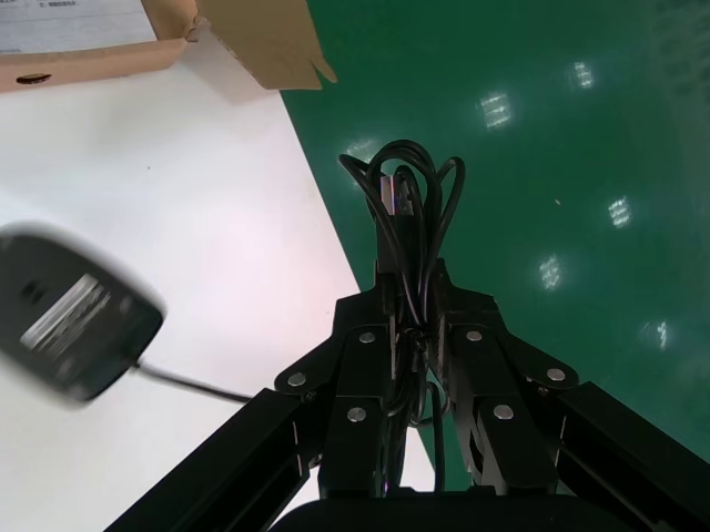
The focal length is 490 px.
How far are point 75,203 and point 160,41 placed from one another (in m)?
0.118

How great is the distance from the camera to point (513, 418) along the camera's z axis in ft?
0.281

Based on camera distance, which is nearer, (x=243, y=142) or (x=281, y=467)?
(x=281, y=467)

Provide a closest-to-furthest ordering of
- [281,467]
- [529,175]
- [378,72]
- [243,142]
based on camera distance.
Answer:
[281,467]
[243,142]
[378,72]
[529,175]

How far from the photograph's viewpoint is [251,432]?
8.7 centimetres

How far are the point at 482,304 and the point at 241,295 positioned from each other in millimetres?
279

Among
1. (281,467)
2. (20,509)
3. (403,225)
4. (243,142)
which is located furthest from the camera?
(243,142)

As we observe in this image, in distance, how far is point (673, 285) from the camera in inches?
31.02

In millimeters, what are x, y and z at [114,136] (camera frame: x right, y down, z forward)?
(-162, -87, 334)

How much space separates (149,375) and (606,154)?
2.281 ft

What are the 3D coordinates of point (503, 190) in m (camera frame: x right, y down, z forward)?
(0.182, -0.093, 0.584)

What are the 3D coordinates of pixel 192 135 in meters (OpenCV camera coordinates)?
(-0.120, -0.096, 0.364)

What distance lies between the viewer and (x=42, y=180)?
31.0 cm

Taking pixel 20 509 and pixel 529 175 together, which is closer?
pixel 20 509

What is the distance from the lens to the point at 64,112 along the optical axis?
0.318 metres

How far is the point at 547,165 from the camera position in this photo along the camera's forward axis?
639 millimetres

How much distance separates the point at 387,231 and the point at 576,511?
0.096 m

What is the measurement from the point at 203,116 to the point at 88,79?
0.077 metres

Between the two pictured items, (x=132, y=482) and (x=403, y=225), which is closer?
(x=403, y=225)

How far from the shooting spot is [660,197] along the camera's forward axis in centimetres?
77.7

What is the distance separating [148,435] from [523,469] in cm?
32.0

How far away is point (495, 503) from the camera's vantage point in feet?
0.213

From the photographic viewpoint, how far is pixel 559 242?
2.120 feet
